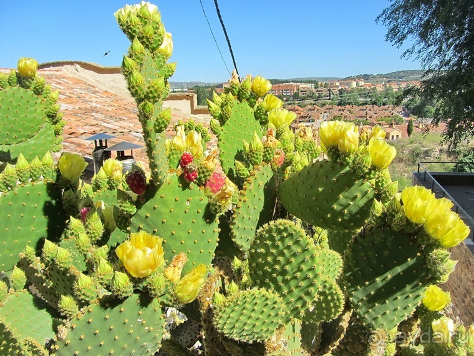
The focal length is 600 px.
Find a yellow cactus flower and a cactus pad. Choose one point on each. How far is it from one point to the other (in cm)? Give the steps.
Yellow cactus flower: pixel (141, 254), depth ≈ 101.0 cm
Cactus pad: pixel (116, 328), depth ≈ 105.3 cm
Difference in the image plane ≈ 14.3 cm
Depth difference = 105.3 − 101.0 = 4.3 cm
Distance = √(difference in the image plane² + depth difference²) = √(14.3² + 4.3²) = 14.9 cm
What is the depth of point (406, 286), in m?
1.220
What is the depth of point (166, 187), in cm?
118.1
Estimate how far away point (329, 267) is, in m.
1.444
